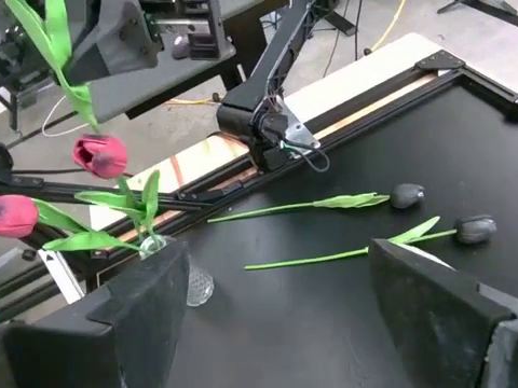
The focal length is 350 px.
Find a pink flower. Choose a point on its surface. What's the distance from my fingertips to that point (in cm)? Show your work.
Where the fingertips would meet: at (287, 253), depth ≈ 10.9 cm
Pink flower: at (100, 154), depth ≈ 26.0 cm
Forward = object depth - fingertip depth = 26.0 - 10.9 = 15.1 cm
Right of the fingertips ≈ -12.5 cm
Down from the fingertips ≈ -4.8 cm
Total distance = √(forward² + right² + down²) = √(15.1² + (-12.5)² + (-4.8)²) = 20.2 cm
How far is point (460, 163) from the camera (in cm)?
52.3
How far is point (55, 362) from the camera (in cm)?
4.2
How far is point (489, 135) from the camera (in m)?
0.536
